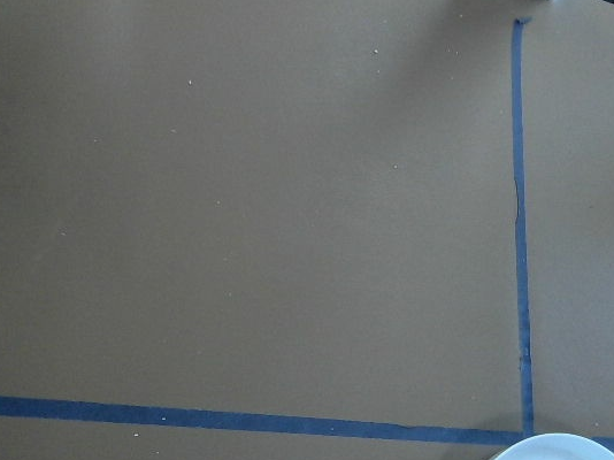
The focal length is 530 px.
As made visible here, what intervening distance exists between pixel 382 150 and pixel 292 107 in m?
0.072

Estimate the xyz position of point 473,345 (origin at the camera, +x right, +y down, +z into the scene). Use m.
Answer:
(0.117, 0.082, 0.379)

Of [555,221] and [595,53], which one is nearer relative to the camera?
[555,221]

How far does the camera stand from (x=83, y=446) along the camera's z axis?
0.928 ft

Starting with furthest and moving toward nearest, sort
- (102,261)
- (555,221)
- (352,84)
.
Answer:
(555,221) → (352,84) → (102,261)

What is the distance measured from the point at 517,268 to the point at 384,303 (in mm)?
118

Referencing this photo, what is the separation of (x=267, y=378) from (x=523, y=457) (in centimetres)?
18.3

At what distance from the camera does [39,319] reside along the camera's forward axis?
290 mm

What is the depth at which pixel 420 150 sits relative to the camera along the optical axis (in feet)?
1.320

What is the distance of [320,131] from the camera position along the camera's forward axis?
378 mm

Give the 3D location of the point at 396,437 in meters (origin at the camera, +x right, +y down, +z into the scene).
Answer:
(0.057, 0.134, 0.343)

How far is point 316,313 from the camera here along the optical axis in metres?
0.345

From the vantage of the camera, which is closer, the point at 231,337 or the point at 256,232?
the point at 231,337

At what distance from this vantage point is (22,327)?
287mm

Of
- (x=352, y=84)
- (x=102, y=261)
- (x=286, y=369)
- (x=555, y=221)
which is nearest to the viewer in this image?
(x=102, y=261)

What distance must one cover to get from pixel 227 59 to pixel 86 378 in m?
0.223

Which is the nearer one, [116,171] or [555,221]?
[116,171]

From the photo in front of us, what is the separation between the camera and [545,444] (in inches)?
14.27

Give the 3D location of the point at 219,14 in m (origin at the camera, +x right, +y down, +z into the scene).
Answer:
(-0.061, -0.150, 0.373)

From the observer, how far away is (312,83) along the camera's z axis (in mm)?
385

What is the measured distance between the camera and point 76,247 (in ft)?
1.002

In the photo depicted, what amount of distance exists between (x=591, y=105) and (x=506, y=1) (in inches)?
4.62

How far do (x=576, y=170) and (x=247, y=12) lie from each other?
0.295 metres
